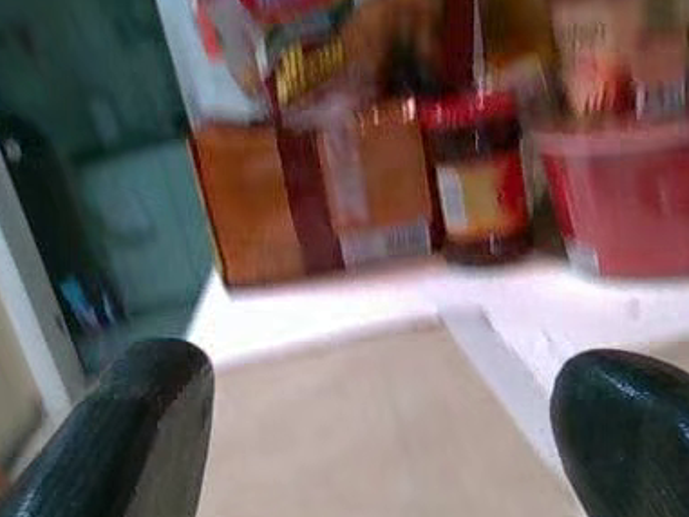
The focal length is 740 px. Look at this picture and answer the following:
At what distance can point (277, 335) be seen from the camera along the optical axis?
460 millimetres

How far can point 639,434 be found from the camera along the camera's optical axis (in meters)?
0.081

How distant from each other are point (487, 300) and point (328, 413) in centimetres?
14.1

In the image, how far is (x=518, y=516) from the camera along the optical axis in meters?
0.245

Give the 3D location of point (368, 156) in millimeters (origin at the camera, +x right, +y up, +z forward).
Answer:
(17, 71, 518)

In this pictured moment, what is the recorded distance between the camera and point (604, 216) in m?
0.412

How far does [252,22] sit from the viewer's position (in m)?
0.510

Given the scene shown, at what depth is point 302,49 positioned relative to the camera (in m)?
0.508

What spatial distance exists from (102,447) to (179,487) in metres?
0.017

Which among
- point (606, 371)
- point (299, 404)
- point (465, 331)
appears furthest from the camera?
point (465, 331)

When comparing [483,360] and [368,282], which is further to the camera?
[368,282]

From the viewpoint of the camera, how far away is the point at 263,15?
0.505m

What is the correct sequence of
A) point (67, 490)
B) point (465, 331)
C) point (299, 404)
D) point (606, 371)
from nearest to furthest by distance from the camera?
point (67, 490) < point (606, 371) < point (299, 404) < point (465, 331)

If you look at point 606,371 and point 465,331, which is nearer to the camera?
point 606,371

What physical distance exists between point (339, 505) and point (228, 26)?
36.5 cm

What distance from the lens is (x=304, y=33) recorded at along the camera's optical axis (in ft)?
1.658

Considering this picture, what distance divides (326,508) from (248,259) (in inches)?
11.84

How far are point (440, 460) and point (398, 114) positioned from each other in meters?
0.286

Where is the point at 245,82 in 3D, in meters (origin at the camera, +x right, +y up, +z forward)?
(-0.072, 0.127, 0.536)

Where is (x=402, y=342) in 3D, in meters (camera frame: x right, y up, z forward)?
(0.033, -0.047, 0.406)

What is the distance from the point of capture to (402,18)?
49.4 cm

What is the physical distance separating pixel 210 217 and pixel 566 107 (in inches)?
10.28

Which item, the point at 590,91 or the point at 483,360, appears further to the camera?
the point at 590,91
